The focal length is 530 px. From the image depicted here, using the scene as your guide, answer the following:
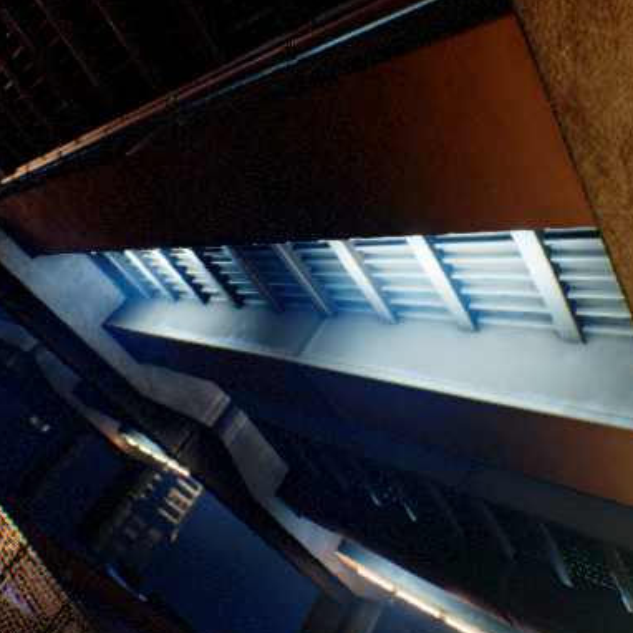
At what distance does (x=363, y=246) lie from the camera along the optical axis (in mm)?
9561

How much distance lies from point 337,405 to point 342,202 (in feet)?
21.7

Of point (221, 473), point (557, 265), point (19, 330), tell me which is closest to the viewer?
point (557, 265)

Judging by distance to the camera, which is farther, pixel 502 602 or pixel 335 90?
pixel 502 602

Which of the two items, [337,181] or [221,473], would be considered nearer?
[337,181]

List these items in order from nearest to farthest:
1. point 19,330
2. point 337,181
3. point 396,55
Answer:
1. point 396,55
2. point 337,181
3. point 19,330

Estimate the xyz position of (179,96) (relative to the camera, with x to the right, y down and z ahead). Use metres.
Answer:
(-2.02, -3.26, 7.39)

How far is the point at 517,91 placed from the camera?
13.3ft

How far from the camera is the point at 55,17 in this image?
895cm

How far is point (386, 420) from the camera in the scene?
11203mm

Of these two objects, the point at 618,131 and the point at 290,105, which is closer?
the point at 618,131

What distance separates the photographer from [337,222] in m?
6.80

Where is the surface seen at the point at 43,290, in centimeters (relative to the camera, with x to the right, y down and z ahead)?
(-904, -96, 1757)

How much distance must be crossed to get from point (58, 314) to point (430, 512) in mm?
14587

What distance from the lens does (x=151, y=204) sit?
942cm

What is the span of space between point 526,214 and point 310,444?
18859 mm

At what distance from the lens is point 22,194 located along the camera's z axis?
13.1m

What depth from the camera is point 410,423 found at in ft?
35.0

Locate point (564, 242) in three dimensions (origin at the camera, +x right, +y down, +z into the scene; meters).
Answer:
(3.29, -1.02, 7.01)

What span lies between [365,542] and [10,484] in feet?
224

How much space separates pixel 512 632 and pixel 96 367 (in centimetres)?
1837

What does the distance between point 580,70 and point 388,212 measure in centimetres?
330

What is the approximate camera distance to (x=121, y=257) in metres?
17.4
